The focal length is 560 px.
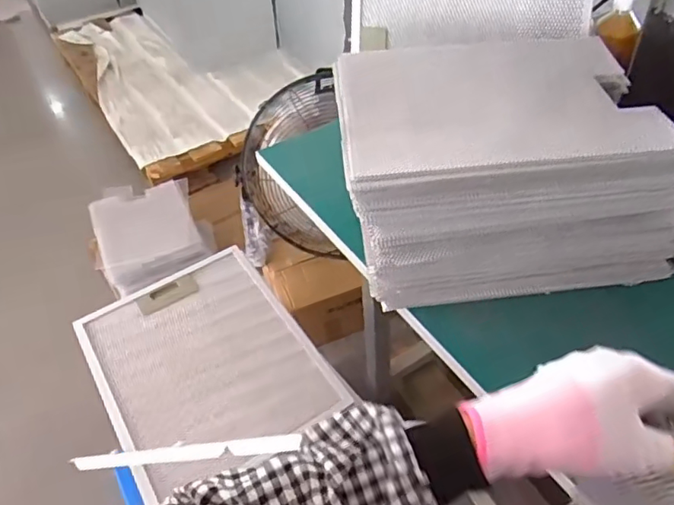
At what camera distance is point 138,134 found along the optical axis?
194.3 cm

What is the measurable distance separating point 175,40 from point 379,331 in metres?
1.766

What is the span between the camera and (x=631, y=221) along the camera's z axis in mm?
580

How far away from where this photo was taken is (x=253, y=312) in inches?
32.91

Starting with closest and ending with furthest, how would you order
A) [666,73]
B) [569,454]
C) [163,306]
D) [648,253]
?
[569,454] → [648,253] → [666,73] → [163,306]

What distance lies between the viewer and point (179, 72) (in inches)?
89.04

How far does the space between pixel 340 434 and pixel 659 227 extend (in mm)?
441

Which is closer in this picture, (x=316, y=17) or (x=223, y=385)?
(x=223, y=385)

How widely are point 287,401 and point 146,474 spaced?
0.595ft

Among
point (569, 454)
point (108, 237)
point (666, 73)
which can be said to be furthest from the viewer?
point (108, 237)

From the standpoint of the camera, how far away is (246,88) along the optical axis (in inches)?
94.15

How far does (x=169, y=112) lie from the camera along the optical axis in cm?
195.2

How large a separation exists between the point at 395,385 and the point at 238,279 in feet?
2.096

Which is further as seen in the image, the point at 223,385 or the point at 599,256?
the point at 223,385

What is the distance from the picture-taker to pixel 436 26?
78.5 centimetres

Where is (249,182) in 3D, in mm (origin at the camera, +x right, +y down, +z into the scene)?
(-206, -164, 1317)

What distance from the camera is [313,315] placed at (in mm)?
1425

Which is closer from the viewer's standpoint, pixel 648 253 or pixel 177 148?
pixel 648 253

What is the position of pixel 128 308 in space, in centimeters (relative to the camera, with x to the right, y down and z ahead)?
(-30.8, 8.2, 85.0)

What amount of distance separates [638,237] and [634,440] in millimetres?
336

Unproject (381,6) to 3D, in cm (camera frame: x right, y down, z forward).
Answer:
(6.4, -35.6, 78.6)

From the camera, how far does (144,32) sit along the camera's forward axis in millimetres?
2392
